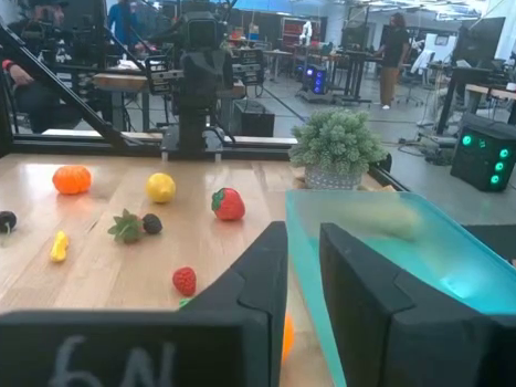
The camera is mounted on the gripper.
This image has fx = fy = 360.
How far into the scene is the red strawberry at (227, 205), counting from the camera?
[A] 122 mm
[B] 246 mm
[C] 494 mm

[C]

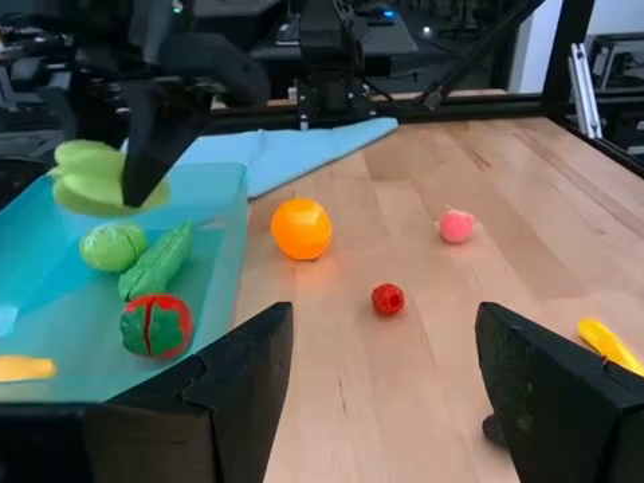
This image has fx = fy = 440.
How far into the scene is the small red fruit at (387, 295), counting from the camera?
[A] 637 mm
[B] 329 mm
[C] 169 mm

[B]

